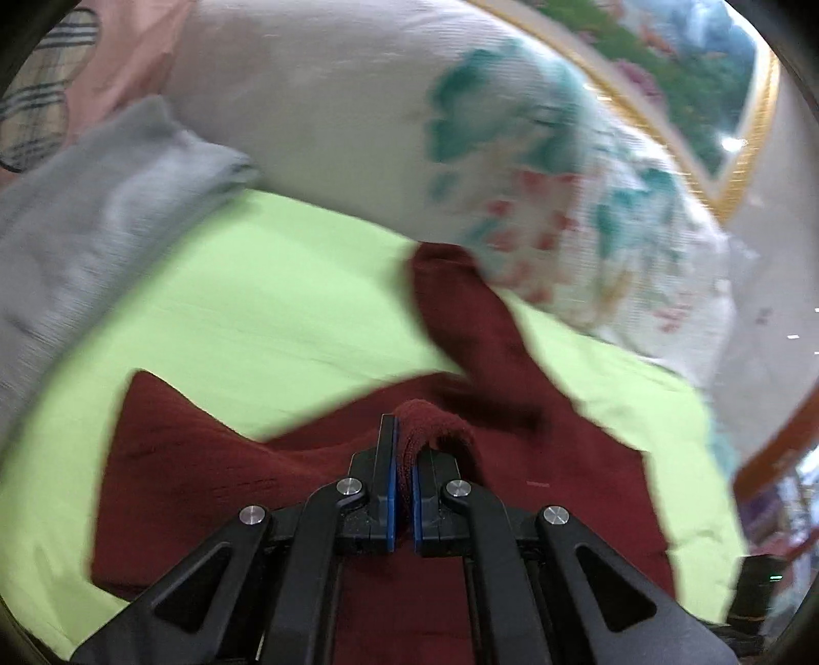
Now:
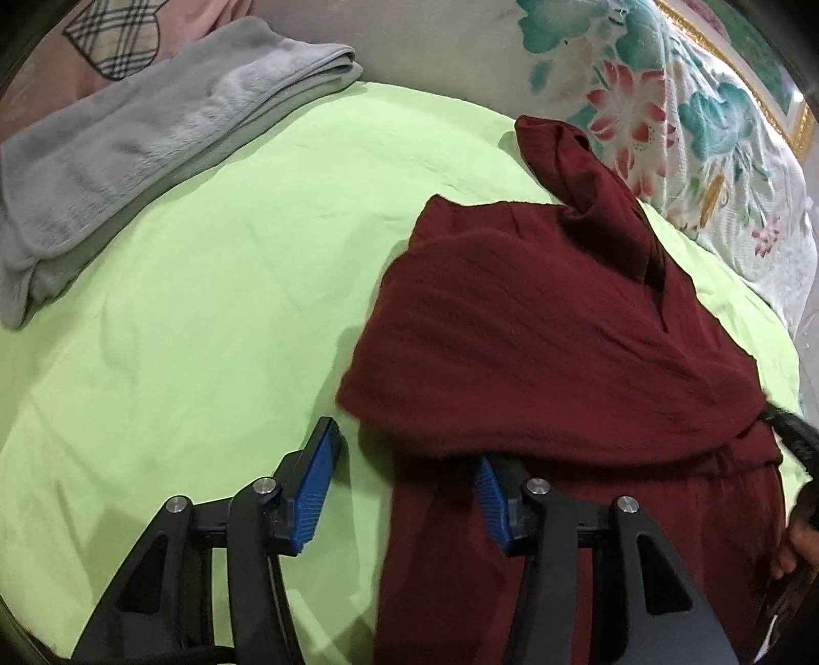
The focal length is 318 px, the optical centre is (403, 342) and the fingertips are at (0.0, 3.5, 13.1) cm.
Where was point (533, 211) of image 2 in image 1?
[403, 389]
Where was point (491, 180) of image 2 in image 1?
[365, 349]
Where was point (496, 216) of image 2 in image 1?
[364, 398]
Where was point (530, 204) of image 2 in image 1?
[401, 380]
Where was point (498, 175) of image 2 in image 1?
[373, 340]
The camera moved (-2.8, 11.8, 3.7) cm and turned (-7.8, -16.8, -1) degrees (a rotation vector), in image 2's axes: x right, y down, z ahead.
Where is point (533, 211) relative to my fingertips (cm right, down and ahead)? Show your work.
In image 1: (403, 389)
Lens distortion: too large to triangulate
Depth ≈ 24.2 cm
Right of the camera ≈ 11.3 cm
Down from the camera ≈ -11.4 cm
Offset = (right, down, depth) − fingertips = (11.3, -11.4, 24.2) − (0.0, 3.5, 13.1) = (11.3, -14.9, 11.1) cm
Between the fingers? no
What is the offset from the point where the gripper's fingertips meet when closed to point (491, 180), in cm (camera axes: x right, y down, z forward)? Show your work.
In image 1: (365, 349)
Lens distortion: too large to triangulate
Depth ≈ 26.5 cm
Right of the camera ≈ 8.3 cm
Down from the camera ≈ -15.4 cm
Offset = (right, down, depth) − fingertips = (8.3, -15.4, 26.5) − (0.0, 3.5, 13.1) = (8.3, -18.9, 13.4) cm
Between the fingers? no
